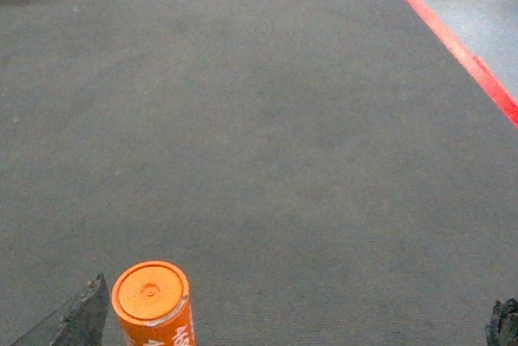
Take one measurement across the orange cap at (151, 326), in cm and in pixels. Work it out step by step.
Real size ≈ 3.8 cm
Endpoints: (125, 335), (190, 314)
Apparent size = √((190 - 125)² + (335 - 314)²) = 68 px
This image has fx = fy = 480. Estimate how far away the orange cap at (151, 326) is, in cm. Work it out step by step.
Depth = focal length · real size / apparent size = 480 · 3.8 / 68 = 26.8 cm
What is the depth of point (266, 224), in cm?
43.5
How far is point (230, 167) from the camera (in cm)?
50.4
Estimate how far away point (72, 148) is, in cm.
53.1
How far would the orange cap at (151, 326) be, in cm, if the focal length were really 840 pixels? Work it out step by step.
Depth = focal length · real size / apparent size = 840 · 3.8 / 68 = 46.9 cm
